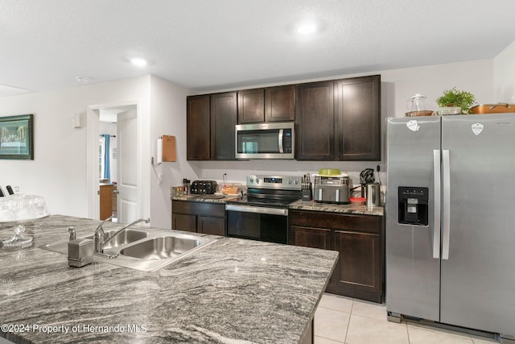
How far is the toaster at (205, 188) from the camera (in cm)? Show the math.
Edge pixels: (190, 186), (217, 187)
Actual span ≈ 37.4 cm
Span in pixels = sqrt((217 - 190)^2 + (187 - 186)^2) = 27 px
Focal length ≈ 270 px
Distance from the camera = focal length * actual span / span in pixels = 270 * 37.4 / 27 = 374.0 cm
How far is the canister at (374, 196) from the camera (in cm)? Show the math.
Edge pixels: (373, 182), (373, 206)
Actual span ≈ 24.4 cm
Span in pixels = 206 - 182 = 24 px
Distance from the camera = focal length * actual span / span in pixels = 270 * 24.4 / 24 = 274.5 cm
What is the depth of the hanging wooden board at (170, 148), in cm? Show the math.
Edge pixels: (168, 135), (169, 162)
Actual span ≈ 34.3 cm
Span in pixels = sqrt((169 - 168)^2 + (162 - 135)^2) = 27 px
Distance from the camera = focal length * actual span / span in pixels = 270 * 34.3 / 27 = 343.0 cm
